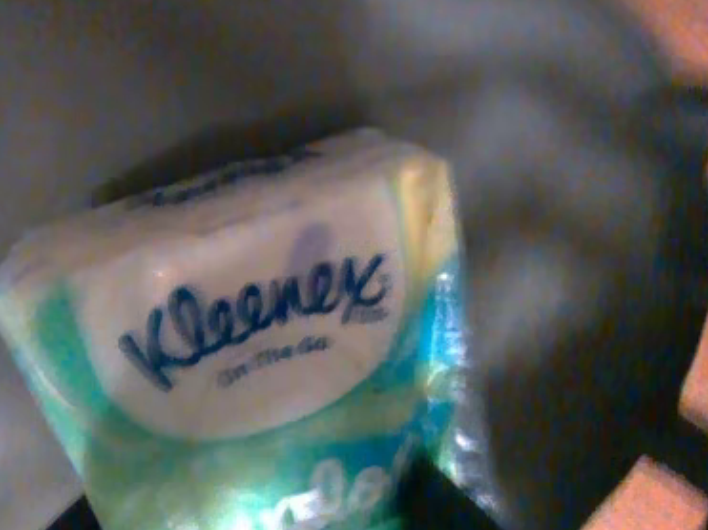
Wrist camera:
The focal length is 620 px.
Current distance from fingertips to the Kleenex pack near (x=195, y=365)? about 1.5 in
